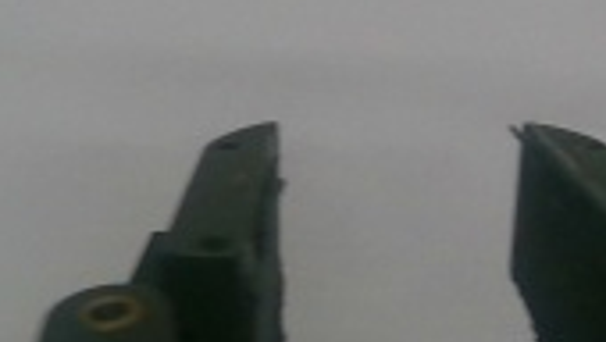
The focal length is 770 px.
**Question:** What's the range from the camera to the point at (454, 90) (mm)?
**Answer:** Roughly 173 millimetres.

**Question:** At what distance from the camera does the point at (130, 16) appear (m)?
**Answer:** Roughly 0.177 metres.

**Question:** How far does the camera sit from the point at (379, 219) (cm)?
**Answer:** Roughly 15.3 centimetres.

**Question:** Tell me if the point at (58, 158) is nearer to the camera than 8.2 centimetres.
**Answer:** No.

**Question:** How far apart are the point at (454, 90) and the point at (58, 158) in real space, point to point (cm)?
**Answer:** Roughly 8.6 centimetres.

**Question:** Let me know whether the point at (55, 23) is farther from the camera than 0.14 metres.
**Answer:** Yes.

